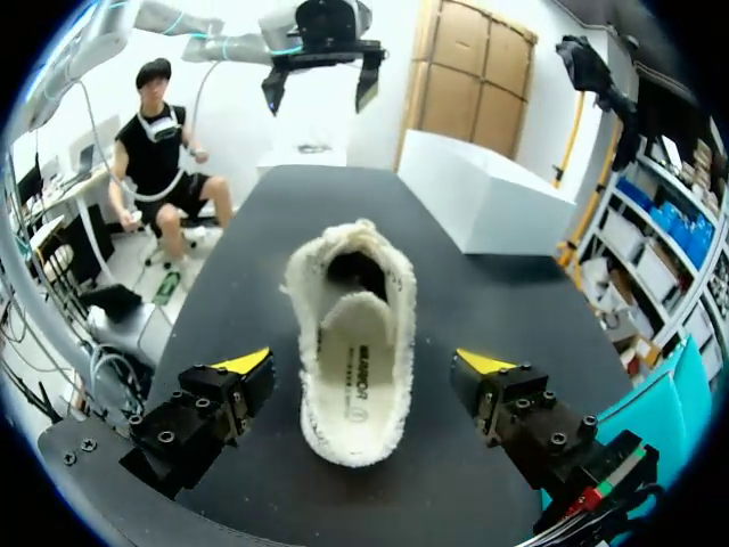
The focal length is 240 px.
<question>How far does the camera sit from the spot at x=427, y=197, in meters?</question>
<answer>0.497 m</answer>
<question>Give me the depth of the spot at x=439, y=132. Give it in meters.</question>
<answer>1.194 m</answer>
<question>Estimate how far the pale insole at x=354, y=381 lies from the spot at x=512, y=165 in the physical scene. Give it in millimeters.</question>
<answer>648 mm</answer>
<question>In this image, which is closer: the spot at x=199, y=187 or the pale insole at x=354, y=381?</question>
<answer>the pale insole at x=354, y=381</answer>
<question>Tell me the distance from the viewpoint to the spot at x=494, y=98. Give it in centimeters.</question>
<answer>105.0 cm</answer>
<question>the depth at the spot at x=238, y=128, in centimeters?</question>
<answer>121.7 cm</answer>
